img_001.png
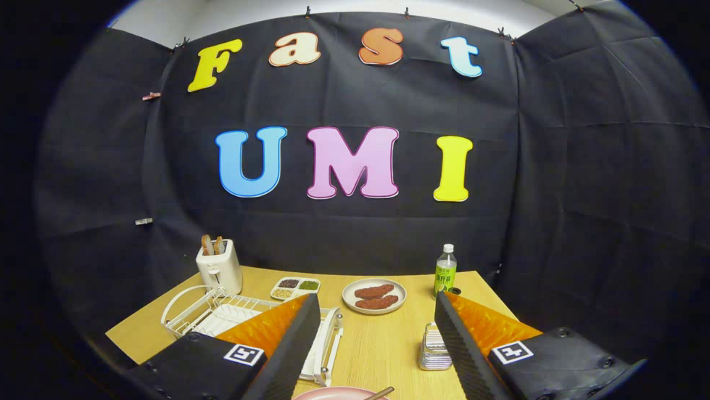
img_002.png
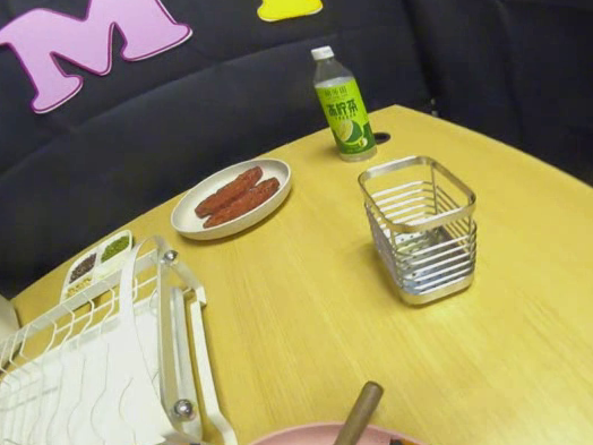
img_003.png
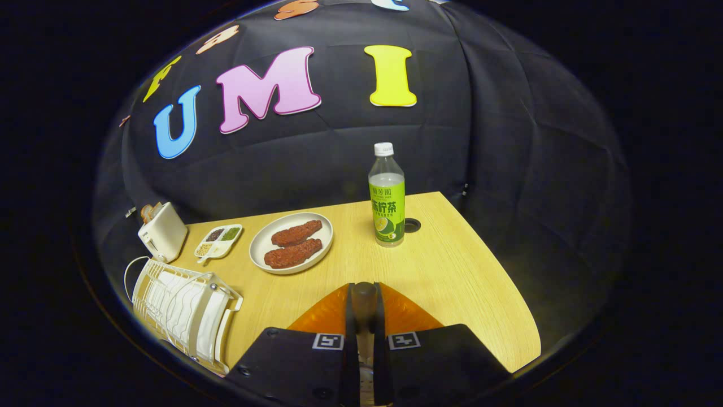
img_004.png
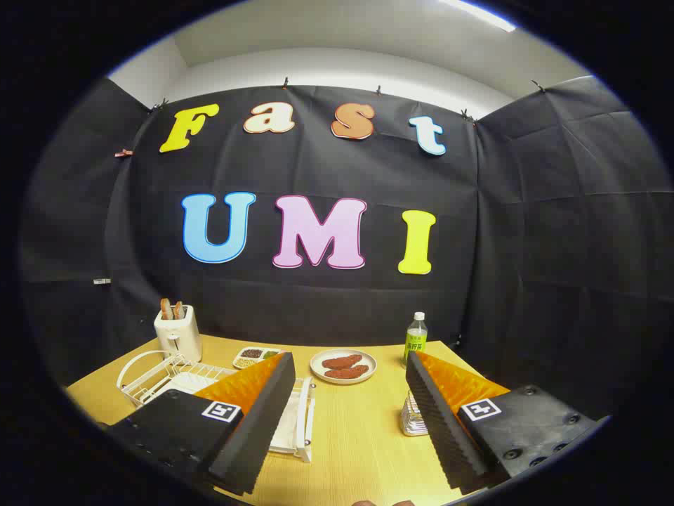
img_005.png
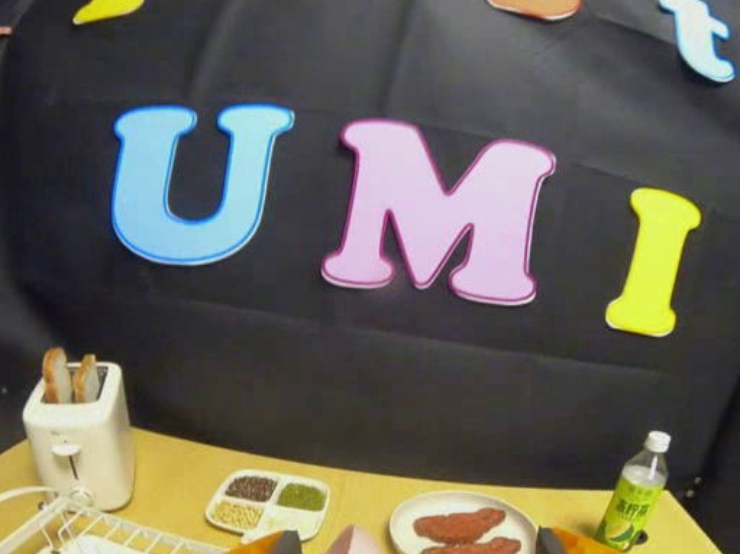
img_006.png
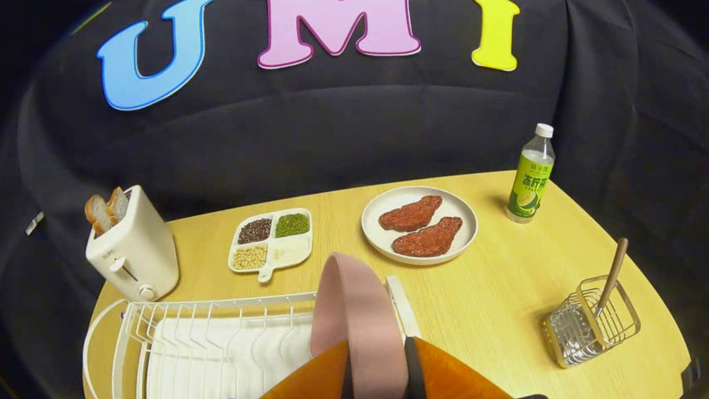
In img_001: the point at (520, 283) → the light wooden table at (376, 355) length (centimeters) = 83
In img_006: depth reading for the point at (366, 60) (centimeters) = 52
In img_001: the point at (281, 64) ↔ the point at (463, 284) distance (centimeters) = 125
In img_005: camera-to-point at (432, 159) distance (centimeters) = 75
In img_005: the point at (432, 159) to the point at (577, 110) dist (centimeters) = 29
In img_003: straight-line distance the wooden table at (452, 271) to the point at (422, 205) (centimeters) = 24
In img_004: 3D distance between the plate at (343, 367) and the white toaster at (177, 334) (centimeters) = 51
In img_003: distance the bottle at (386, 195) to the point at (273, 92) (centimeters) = 51
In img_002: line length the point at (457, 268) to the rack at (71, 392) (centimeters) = 45
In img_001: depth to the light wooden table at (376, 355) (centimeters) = 43
